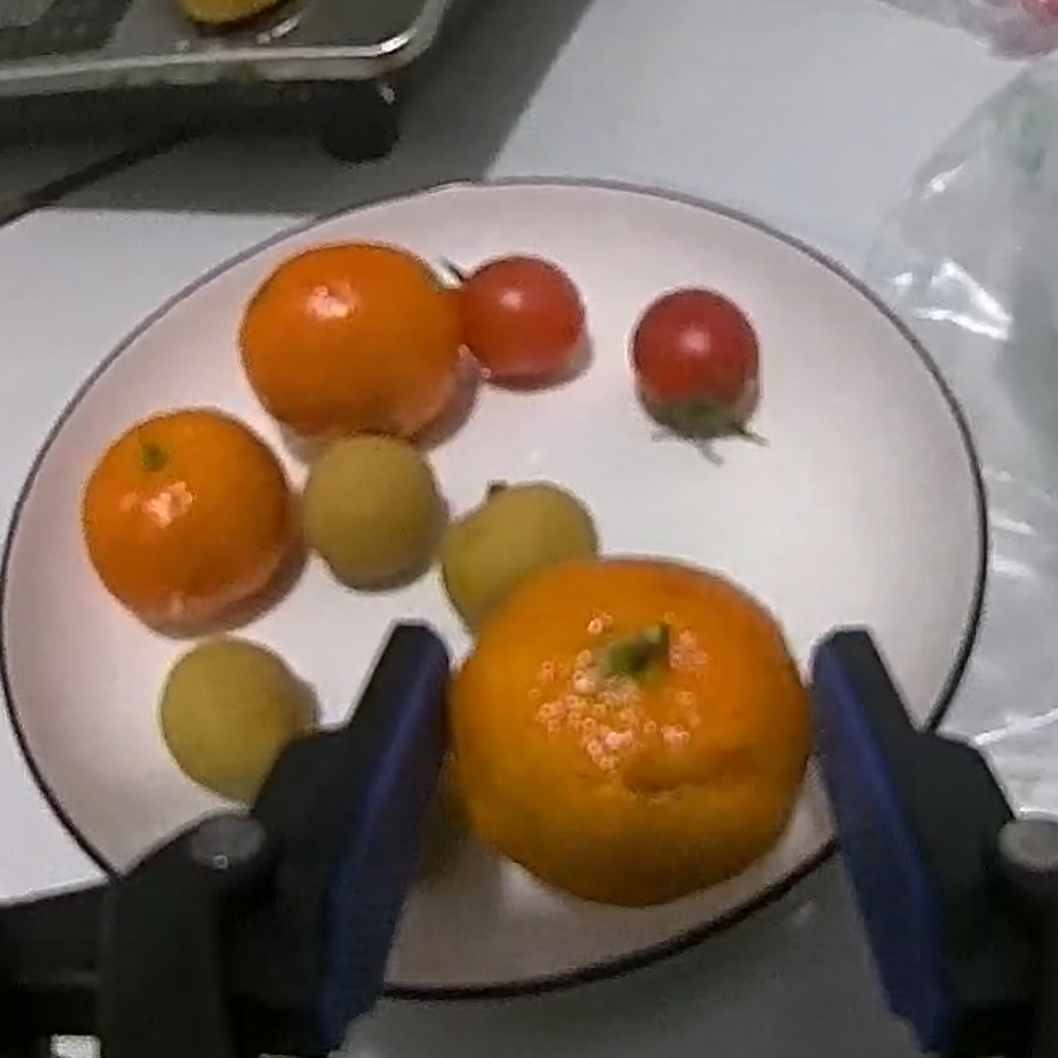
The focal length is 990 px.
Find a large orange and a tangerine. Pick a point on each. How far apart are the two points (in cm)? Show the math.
Large orange: at (624, 702), depth ≈ 10.2 cm
Tangerine: at (347, 337), depth ≈ 17.8 cm
Offset across the image ≈ 6.8 cm
Depth offset = 17.8 - 10.2 = 7.6 cm
Straight-line distance = √(offset across the image² + depth offset²) = √(6.8² + 7.6²) = 10.2 cm
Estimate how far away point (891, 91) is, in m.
0.325
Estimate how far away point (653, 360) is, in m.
0.194
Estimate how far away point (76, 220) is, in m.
0.297
